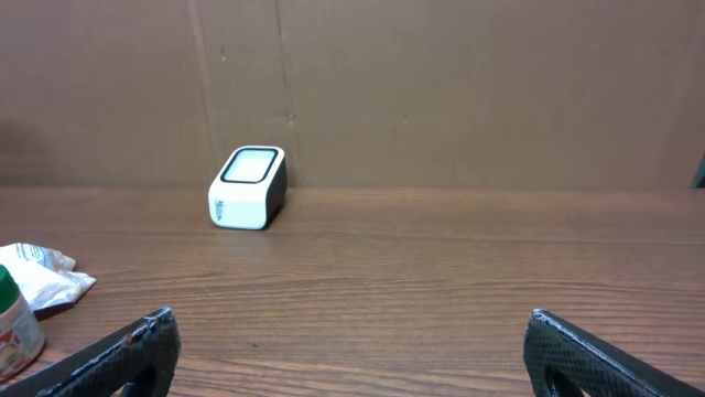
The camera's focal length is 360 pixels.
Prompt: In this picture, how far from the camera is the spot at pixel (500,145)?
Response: Roughly 58.5 cm

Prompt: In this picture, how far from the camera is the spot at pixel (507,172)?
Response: Roughly 60.3 cm

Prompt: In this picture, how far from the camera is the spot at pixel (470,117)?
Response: Roughly 57.1 cm

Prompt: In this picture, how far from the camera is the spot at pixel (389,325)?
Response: Roughly 33.7 cm

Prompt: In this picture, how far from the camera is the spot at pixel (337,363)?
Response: Roughly 30.1 cm

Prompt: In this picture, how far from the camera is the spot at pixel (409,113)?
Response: Roughly 57.9 cm

